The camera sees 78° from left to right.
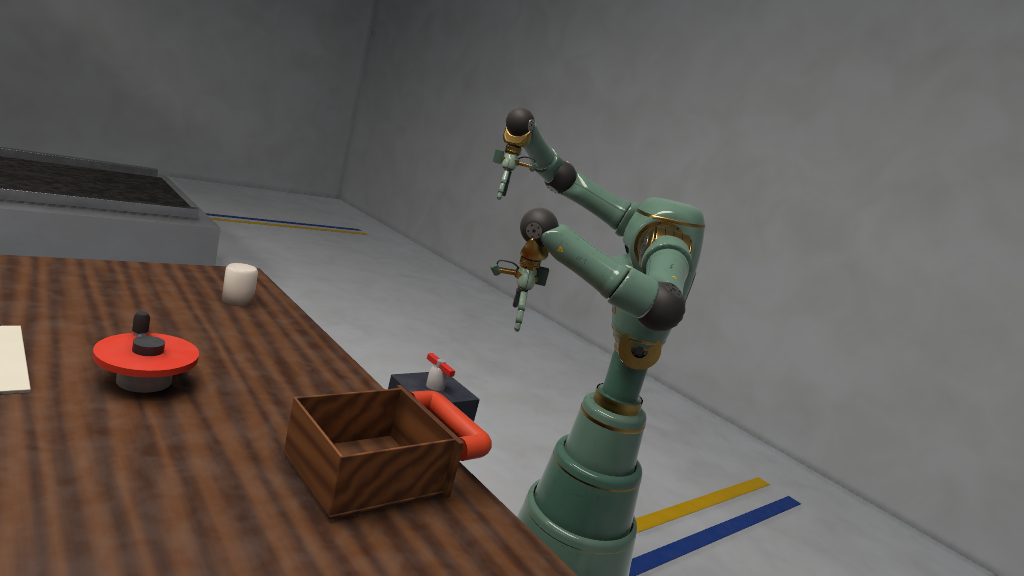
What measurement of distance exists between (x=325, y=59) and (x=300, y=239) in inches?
113.15

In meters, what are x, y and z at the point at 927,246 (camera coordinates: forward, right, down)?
(3.187, 2.096, -0.209)

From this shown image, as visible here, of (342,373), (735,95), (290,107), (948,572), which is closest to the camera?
(342,373)

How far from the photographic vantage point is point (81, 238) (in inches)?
142.32

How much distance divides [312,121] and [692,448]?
238.14 inches

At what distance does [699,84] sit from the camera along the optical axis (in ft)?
13.796

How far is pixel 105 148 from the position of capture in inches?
250.83

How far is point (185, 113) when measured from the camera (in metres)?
6.705

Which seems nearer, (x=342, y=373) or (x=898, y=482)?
(x=342, y=373)

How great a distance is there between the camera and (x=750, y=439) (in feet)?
12.404

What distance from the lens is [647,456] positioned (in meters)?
3.207

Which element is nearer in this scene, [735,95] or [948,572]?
[948,572]

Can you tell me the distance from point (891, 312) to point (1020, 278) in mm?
559

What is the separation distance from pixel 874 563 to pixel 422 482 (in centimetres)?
259.7

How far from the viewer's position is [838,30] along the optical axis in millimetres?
3546

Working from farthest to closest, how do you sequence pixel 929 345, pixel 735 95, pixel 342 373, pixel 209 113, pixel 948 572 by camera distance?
pixel 209 113 > pixel 735 95 > pixel 929 345 > pixel 948 572 > pixel 342 373

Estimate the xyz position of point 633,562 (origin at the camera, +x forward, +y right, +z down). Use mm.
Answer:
(2318, 446, 1007)

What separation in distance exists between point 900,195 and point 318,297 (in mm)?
3512

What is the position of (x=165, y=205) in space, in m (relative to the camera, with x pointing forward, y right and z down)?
(3.977, -2.181, -0.519)

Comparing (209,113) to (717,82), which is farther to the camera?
(209,113)

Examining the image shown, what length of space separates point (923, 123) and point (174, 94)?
21.813 feet

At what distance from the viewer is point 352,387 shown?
1.385 meters

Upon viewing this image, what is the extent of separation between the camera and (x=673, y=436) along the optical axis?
3.533m
